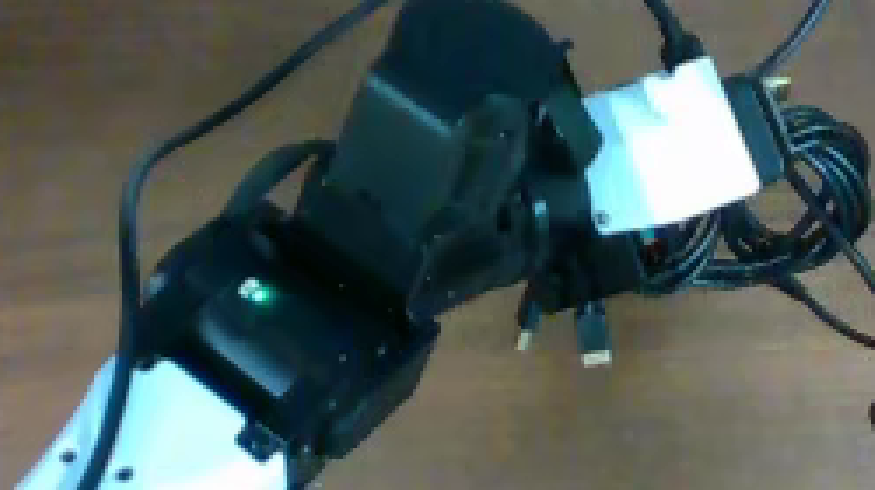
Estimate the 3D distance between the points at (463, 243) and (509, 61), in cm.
7.9
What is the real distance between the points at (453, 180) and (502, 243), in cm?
6.7
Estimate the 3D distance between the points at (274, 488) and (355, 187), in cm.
9.9
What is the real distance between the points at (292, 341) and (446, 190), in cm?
7.0
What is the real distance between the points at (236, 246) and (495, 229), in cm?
10.3
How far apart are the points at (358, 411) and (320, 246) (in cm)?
6.4
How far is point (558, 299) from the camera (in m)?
0.65
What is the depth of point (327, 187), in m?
0.52
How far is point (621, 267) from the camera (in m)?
0.62
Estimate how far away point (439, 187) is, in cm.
50.7
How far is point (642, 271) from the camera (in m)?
0.61
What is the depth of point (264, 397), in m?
0.48
